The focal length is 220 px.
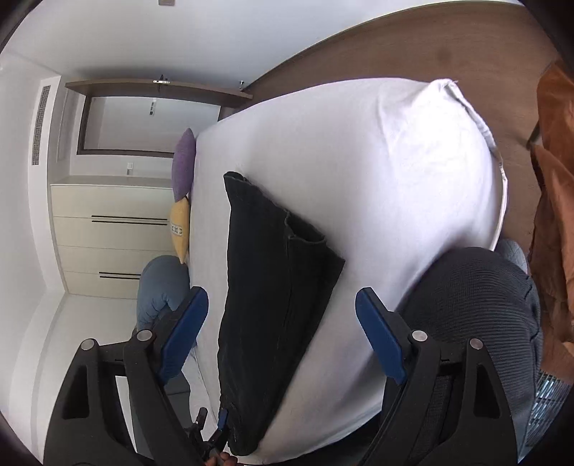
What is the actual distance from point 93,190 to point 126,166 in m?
0.620

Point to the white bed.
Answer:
(394, 161)

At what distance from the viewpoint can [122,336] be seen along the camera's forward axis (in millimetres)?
2247

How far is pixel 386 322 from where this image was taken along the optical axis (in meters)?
0.083

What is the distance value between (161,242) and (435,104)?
3.194 meters

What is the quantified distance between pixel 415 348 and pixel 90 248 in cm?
351.2

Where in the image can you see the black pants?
(272, 286)

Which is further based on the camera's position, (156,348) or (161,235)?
(161,235)

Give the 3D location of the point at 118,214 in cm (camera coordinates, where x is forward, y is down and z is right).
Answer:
(237.8, -31.3, -213.2)

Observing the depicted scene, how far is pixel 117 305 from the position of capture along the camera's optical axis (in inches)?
104.23

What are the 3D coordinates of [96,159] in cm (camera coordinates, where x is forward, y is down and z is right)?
(224.4, -113.2, -263.4)

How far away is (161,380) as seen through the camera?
58 millimetres

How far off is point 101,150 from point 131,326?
2594 mm

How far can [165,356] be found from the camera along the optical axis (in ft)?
0.213

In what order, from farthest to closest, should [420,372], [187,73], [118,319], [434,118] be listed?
[118,319]
[187,73]
[434,118]
[420,372]

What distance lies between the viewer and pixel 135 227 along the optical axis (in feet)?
8.377

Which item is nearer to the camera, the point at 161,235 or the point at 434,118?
the point at 434,118

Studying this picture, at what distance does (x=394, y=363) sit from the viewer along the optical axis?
68 millimetres

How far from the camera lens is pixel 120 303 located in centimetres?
270.5
